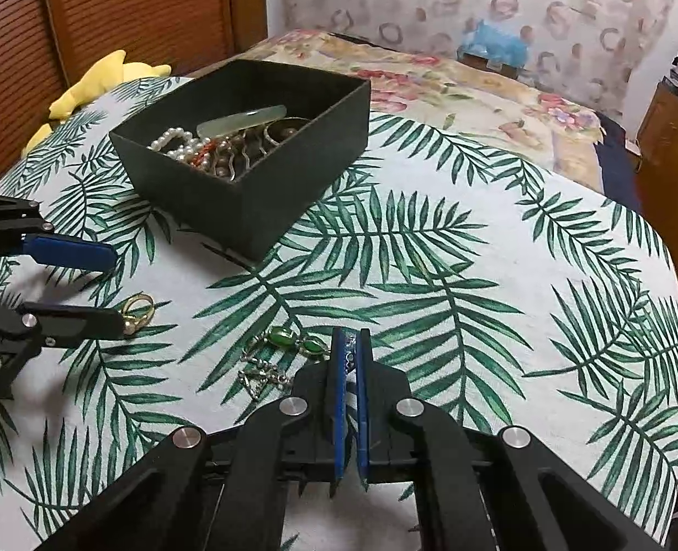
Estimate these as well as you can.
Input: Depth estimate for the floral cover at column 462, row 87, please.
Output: 972 millimeters
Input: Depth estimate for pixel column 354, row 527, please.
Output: 108 millimeters
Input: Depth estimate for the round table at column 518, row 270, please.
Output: 178 millimeters
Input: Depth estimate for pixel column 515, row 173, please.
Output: 230 millimeters
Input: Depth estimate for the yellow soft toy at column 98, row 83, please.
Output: 503 millimeters
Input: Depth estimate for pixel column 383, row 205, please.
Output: 208 millimeters
